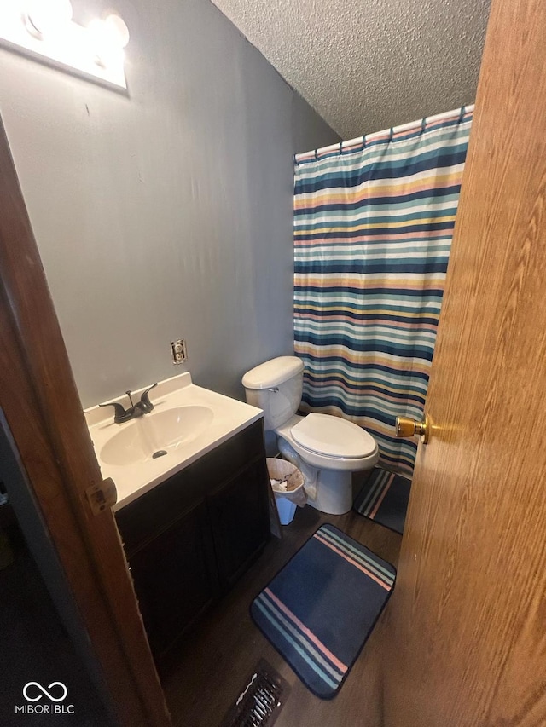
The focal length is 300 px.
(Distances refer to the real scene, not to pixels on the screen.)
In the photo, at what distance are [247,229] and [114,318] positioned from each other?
0.82 m

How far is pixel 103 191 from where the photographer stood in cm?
104

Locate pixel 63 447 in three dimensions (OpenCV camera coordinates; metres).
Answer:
(-0.32, 0.13, 0.46)

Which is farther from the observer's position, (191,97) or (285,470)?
(285,470)

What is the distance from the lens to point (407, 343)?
1.65 m

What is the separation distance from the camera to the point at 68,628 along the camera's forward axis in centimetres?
89

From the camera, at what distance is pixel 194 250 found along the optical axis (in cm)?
134

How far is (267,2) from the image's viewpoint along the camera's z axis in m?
1.19

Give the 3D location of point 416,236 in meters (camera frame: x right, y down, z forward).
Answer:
(0.71, -0.63, 1.48)

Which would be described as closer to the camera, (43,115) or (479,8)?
(43,115)

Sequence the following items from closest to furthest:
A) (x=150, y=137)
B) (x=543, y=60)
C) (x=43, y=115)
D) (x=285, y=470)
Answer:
(x=543, y=60) < (x=43, y=115) < (x=150, y=137) < (x=285, y=470)

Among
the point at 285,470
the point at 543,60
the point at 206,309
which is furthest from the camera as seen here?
the point at 285,470

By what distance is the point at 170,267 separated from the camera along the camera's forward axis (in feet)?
4.17

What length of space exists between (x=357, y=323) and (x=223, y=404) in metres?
0.98

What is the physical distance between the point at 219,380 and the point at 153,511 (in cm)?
77

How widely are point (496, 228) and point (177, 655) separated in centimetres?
160

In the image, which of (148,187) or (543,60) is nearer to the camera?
(543,60)

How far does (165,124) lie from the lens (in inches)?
45.7

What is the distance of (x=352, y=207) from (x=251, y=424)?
4.29ft

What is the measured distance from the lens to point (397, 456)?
6.21 feet

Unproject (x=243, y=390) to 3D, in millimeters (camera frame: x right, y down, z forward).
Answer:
(-169, 156, 1716)

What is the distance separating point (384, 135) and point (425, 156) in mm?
234

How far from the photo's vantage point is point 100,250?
3.49 feet
